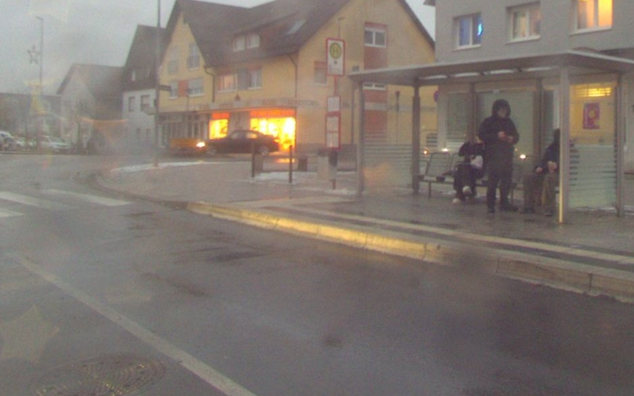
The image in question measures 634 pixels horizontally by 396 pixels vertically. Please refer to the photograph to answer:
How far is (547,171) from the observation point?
10.2m

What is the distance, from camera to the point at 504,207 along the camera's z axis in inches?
416

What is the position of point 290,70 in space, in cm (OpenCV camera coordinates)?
(-166, -771, 4139)

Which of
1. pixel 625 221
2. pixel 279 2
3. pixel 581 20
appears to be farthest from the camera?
pixel 279 2

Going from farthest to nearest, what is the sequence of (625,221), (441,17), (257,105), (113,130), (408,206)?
(113,130), (257,105), (441,17), (408,206), (625,221)

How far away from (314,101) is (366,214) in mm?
31770

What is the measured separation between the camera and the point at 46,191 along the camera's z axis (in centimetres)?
1569

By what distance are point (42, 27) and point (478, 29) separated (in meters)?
28.6

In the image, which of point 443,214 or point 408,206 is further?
point 408,206

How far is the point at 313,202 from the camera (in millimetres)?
12248

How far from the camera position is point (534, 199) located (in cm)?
1024

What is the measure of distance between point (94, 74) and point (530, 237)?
76.1 meters

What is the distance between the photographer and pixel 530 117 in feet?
37.5

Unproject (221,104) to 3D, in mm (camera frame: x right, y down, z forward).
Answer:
(-7055, -6688, 49511)

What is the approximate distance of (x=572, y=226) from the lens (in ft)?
29.4

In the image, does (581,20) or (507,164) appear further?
(581,20)

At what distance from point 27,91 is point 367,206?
129ft

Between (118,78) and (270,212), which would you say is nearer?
(270,212)

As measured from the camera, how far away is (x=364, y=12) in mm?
43106

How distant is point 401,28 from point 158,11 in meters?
26.5

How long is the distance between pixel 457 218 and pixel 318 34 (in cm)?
3318

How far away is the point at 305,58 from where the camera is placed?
4085 centimetres

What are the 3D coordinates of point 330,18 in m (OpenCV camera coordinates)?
(0.86, -10.97, 41.38)
